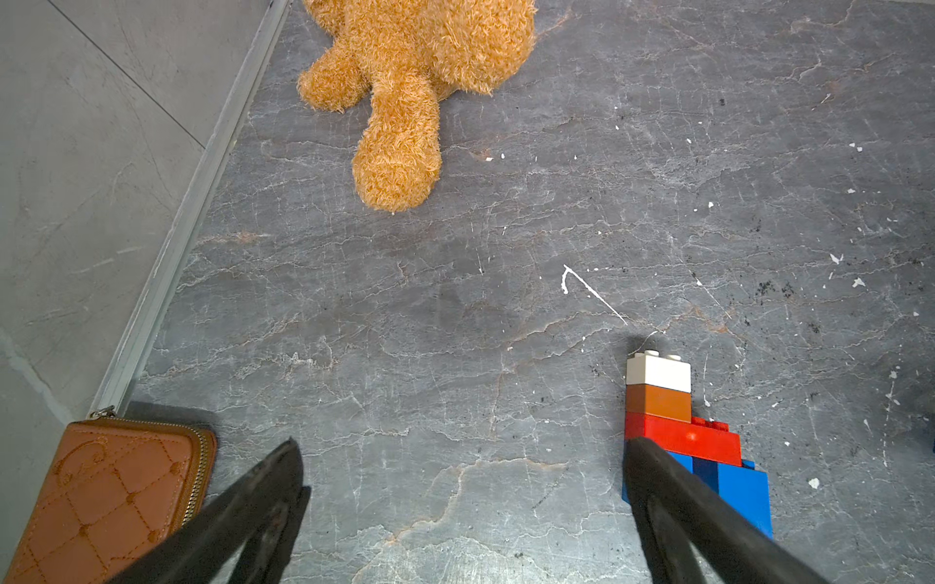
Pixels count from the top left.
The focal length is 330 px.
Question: What is the projected distance from the fingertips to the teddy bear along the approach direction? (in mm) Roughly is fine. Spell it out.
Answer: Two hundred seventy-three millimetres

Question: How should the jaws travel relative to themselves to get to the brown wallet? (in mm) Roughly is fine. Spell it out.
Answer: Two hundred thirty millimetres left; one hundred twenty-seven millimetres down; seventy-six millimetres forward

Question: I'm aiming for the teddy bear: left or right from here?
Answer: Left

Question: Up or down, in the image from the gripper's camera, to point the fingers at the teddy bear?
Answer: Up

